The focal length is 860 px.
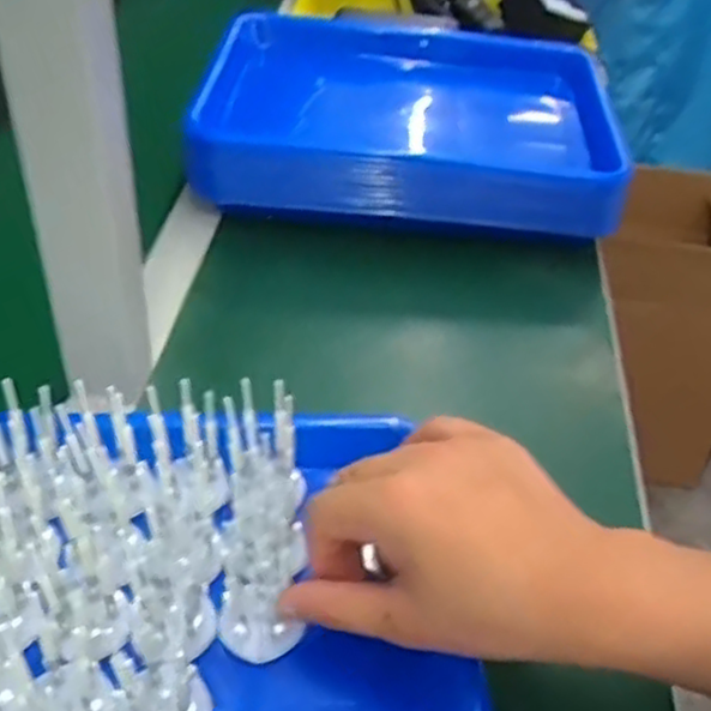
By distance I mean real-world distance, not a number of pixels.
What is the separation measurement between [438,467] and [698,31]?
3.819ft

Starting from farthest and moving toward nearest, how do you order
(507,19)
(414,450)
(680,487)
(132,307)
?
(680,487) → (507,19) → (132,307) → (414,450)

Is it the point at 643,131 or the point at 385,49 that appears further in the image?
the point at 643,131

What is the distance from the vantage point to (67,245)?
43.8 cm

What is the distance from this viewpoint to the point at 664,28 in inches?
49.52

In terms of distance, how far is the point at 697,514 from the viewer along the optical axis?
1310 millimetres

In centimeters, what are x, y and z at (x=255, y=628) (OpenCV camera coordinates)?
(-4.6, 12.5, 39.2)

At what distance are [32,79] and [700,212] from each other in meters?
1.061

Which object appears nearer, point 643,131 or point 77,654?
point 77,654

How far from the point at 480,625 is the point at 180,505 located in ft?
0.520

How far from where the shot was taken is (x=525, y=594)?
0.342 meters

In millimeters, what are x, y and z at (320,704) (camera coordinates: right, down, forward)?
(-15, 153, 377)

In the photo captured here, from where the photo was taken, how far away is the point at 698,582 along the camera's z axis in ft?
1.119

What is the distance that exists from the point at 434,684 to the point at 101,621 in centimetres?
15.0

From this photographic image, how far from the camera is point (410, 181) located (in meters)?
0.656

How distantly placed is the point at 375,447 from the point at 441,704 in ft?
0.467

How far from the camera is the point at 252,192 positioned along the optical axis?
65.5cm

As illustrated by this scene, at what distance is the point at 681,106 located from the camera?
4.477 feet

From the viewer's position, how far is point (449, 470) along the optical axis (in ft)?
1.144

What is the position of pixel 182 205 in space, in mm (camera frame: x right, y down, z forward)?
(-136, -118, 672)

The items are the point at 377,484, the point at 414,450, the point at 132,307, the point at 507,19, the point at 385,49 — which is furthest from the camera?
the point at 507,19

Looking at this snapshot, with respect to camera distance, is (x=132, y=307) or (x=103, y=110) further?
(x=132, y=307)

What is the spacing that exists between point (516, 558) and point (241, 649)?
135 mm
